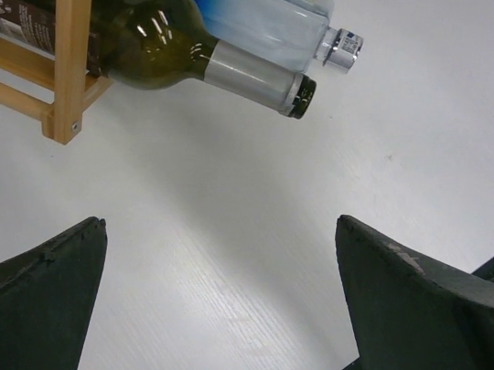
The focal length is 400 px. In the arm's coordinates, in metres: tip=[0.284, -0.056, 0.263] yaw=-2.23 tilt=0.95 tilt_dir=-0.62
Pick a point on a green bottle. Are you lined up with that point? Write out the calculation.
Green bottle: pixel (140, 39)
Spot straight below the gripper: (233, 208)
Gap right in the image ≈ -0.052 m
Gap up in the image ≈ 0.105 m
Image right, in the arm's axes = (cos(yaw), sin(yaw)) = (cos(-2.23), sin(-2.23)) = (-0.612, -0.790)
Image up, in the arm's axes = (-sin(yaw), cos(yaw)) = (0.790, -0.612)
Move = gap right × image right + gap up × image up = -0.052 × (-0.612, -0.790) + 0.105 × (0.790, -0.612) = (0.115, -0.023) m
Target = tip + move = (0.284, -0.056) + (0.115, -0.023) = (0.399, -0.079) m
Length of the move = √(0.115² + (-0.023)²) = 0.117 m
Lined up (within 0.02 m)? 0.117 ≥ 0.02, so no
